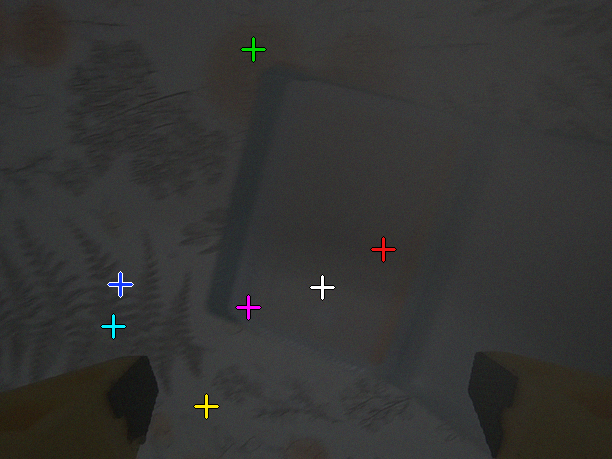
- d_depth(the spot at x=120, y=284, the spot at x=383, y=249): 4.3 cm
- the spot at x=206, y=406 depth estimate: 17.1 cm
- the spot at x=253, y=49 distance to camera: 14.6 cm
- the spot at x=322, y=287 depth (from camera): 13.9 cm
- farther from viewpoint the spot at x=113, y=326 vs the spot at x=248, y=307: the spot at x=113, y=326
